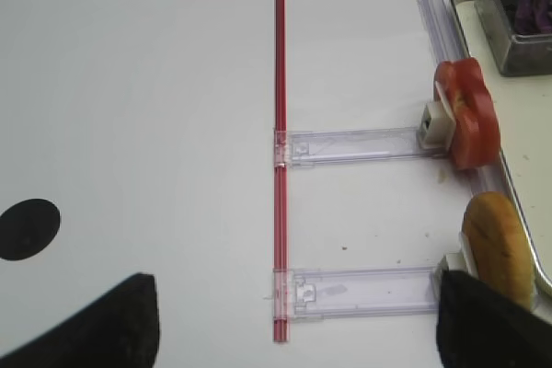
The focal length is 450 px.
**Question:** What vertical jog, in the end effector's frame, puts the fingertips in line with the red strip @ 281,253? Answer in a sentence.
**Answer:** For the arm to point straight at the red strip @ 281,253, its up/down shift in the gripper's own frame is 10.3 centimetres down.

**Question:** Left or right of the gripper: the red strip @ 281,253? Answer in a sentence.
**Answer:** The side of the gripper that the red strip @ 281,253 is on is the left.

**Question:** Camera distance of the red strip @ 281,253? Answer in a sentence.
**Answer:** The distance from the camera to the red strip @ 281,253 is 36.3 centimetres.

